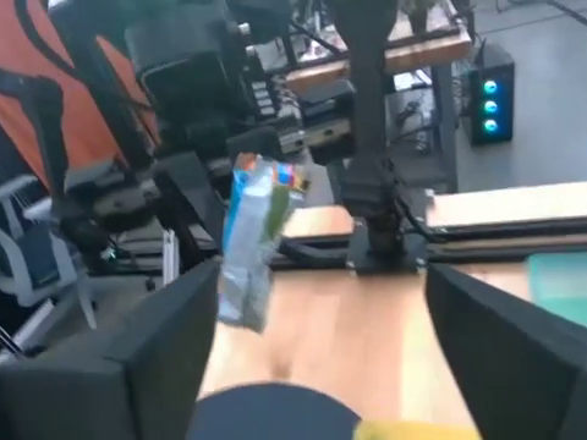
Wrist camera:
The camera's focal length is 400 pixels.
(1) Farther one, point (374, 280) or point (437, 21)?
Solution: point (437, 21)
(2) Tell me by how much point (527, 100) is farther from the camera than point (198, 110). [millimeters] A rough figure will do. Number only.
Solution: 2686
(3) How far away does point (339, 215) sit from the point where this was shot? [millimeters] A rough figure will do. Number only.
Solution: 800
